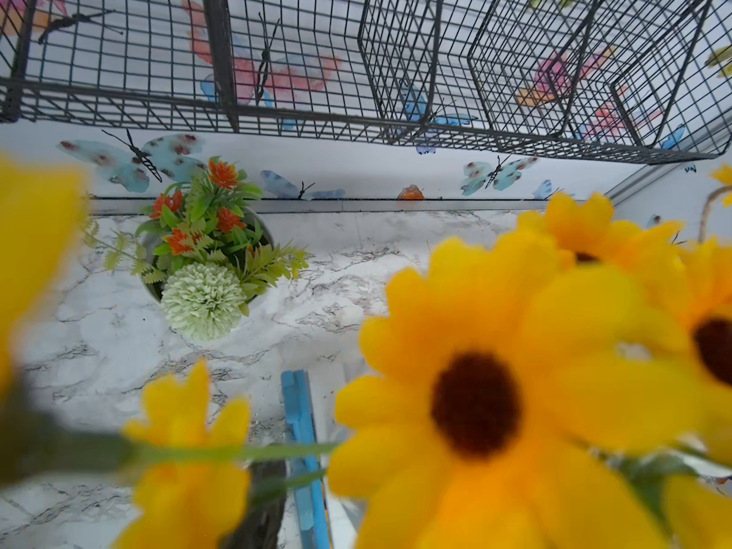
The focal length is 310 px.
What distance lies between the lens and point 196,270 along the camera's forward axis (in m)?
0.269

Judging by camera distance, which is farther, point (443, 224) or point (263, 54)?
point (443, 224)

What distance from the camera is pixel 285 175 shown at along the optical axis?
18.62 inches

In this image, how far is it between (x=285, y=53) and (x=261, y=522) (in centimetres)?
35.8

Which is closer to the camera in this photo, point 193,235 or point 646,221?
point 193,235

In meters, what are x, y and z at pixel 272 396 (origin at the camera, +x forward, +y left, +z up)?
(0.402, 0.119, -0.148)

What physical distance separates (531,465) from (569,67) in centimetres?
47.0

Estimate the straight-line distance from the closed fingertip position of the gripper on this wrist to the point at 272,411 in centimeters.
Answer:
34.4

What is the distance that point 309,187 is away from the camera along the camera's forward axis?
508 mm

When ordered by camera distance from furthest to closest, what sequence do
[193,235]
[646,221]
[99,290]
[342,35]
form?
[646,221]
[99,290]
[342,35]
[193,235]

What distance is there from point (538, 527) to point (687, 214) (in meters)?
0.862

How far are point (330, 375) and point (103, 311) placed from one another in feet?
0.934

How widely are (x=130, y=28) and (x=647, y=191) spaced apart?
2.932ft

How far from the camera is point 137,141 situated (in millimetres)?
384

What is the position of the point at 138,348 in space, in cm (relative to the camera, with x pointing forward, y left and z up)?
(38.6, 27.2, -8.4)

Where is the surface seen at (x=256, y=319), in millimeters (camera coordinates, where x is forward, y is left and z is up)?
(430, 148, -58)

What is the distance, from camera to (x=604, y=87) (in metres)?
0.401

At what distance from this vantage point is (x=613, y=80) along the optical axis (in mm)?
394

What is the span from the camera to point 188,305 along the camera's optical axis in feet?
0.867

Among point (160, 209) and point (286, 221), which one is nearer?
point (160, 209)

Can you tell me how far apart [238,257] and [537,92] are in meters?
0.404

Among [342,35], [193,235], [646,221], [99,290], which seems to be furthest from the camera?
[646,221]

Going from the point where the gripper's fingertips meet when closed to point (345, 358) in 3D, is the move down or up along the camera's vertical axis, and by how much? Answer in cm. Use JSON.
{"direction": "down", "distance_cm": 6.2}

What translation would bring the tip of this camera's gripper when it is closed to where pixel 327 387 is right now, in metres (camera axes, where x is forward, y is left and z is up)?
(0.328, 0.057, -0.093)

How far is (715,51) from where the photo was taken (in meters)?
0.390

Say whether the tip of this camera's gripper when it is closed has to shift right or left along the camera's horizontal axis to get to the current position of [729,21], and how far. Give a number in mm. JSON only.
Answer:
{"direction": "right", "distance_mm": 436}

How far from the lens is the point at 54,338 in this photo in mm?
370
